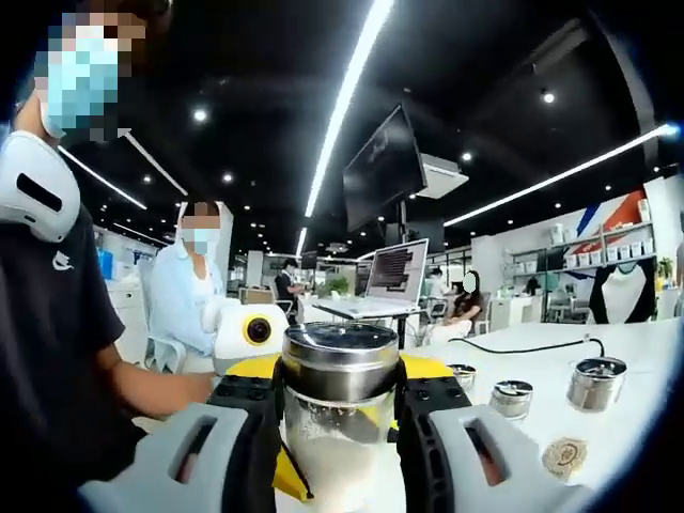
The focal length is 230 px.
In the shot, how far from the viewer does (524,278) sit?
12.659 ft

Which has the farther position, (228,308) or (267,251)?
(267,251)

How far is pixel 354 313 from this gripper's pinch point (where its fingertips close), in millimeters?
504

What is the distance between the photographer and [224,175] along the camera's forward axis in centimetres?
381.4

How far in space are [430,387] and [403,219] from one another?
0.91m

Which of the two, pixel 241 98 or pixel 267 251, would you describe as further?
pixel 267 251

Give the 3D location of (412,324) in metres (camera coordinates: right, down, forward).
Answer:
(0.708, 0.676, 2.072)

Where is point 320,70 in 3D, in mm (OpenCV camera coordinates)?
(-207, -1928, 1746)

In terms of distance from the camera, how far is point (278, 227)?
608.5cm

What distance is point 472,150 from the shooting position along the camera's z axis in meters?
2.67

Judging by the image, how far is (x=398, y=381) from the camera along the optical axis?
0.302 feet

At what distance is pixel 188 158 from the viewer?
3150 millimetres

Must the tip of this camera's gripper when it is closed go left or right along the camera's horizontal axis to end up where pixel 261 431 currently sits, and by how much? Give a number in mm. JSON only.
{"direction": "left", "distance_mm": 35}

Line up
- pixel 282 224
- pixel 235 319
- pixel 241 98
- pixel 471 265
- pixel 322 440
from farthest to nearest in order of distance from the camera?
pixel 282 224 > pixel 471 265 > pixel 241 98 > pixel 235 319 > pixel 322 440

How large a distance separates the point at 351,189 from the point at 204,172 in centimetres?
392.4

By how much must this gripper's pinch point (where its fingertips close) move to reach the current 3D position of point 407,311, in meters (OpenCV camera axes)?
(0.202, 0.121, 0.547)

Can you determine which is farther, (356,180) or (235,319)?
(356,180)

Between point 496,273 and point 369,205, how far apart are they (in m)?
5.03

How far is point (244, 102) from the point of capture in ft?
7.01

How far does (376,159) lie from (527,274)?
509.6 cm

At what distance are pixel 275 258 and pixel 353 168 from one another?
5.83 metres

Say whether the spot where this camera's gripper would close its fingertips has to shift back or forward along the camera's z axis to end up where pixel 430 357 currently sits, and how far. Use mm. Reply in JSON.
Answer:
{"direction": "forward", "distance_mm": 389}

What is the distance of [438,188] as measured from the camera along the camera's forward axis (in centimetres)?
320.5

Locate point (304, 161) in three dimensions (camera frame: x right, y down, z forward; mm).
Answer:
(-594, -1551, 3473)

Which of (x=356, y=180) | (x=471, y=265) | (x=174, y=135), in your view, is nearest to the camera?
(x=356, y=180)

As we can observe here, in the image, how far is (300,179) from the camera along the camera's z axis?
3967 mm

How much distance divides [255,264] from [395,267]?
618.4 cm
